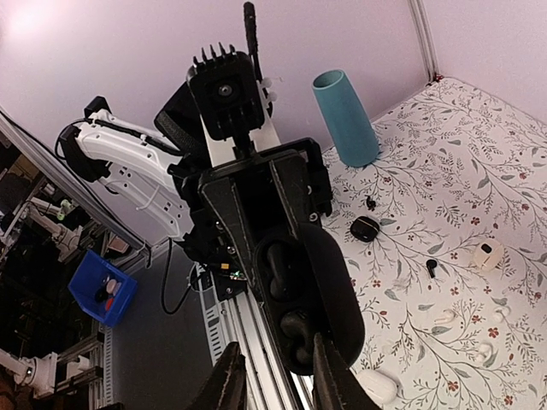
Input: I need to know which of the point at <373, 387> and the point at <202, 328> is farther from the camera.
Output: The point at <202, 328>
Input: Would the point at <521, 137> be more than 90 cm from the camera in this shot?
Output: Nope
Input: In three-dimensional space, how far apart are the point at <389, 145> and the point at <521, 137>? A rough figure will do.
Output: 32 cm
